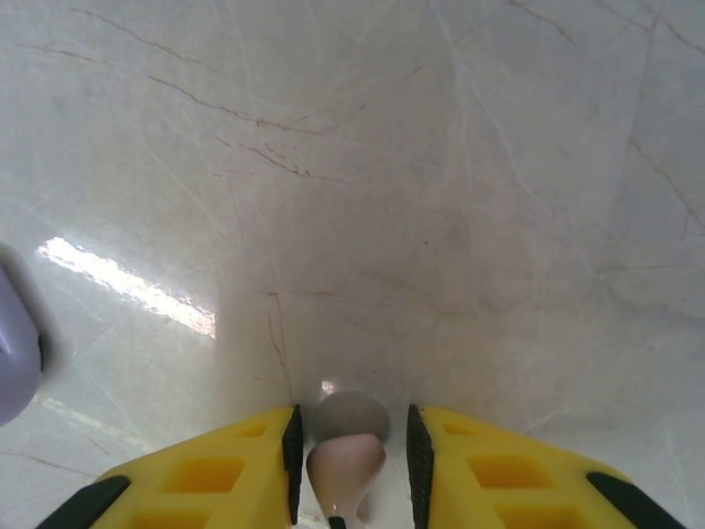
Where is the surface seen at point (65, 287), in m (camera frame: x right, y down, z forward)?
(-0.054, 0.004, 0.083)

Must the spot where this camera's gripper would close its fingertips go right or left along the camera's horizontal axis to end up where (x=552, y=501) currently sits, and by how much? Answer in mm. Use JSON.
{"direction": "right", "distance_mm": 25}

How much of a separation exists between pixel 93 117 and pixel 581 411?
10.9 cm

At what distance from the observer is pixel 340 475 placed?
87 mm

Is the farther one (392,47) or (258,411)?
(258,411)

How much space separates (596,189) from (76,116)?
0.293 ft

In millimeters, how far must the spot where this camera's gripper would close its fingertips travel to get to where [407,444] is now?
12

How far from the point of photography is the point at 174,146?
0.241ft

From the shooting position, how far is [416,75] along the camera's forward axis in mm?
69

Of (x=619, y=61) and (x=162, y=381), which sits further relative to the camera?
(x=162, y=381)

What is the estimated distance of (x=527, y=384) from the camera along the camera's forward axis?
88 millimetres

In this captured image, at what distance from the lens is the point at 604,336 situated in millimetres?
84

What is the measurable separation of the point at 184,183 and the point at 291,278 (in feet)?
0.083

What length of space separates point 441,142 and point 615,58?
0.096ft

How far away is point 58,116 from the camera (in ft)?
0.236

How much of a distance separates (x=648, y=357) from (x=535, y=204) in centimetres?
4.1

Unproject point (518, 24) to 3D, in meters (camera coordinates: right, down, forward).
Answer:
(0.026, -0.037, 0.066)

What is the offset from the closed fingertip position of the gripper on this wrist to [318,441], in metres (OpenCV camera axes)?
(-0.008, 0.003, 0.002)

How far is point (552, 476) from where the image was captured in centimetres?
6.1

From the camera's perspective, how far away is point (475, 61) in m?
0.068

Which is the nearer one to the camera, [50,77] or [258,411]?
[50,77]

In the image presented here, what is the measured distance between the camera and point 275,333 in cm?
8.5

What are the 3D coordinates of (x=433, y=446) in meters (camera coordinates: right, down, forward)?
(0.014, 0.030, 0.070)
